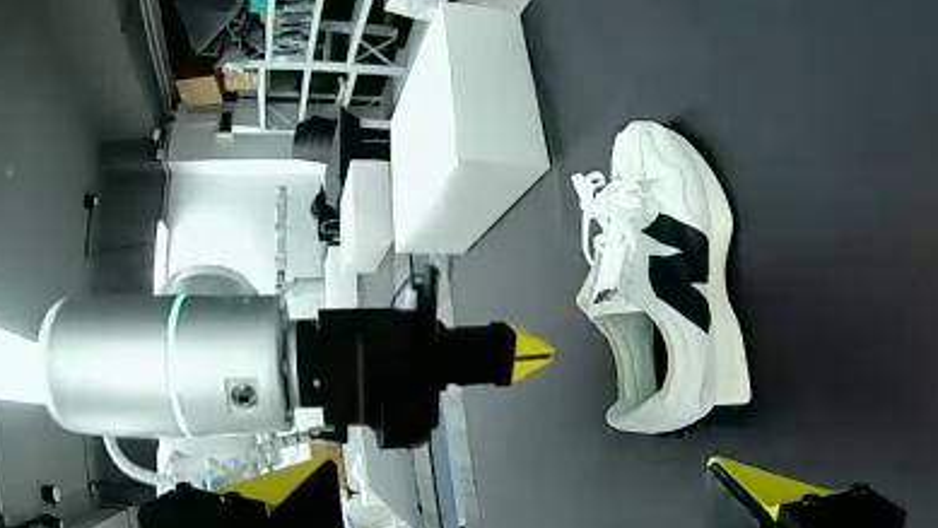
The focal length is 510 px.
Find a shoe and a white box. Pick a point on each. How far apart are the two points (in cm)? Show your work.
Shoe: at (657, 285), depth: about 39.3 cm
White box: at (469, 141), depth: about 65.4 cm
Gap across the image: about 26.1 cm
Depth gap = 65.4 - 39.3 = 26.1 cm
Total distance = sqrt(gap across the image^2 + depth gap^2) = sqrt(26.1^2 + 26.1^2) = 36.9 cm
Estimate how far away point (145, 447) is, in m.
3.627
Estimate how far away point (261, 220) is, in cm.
445.8
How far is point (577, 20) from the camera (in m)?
0.626
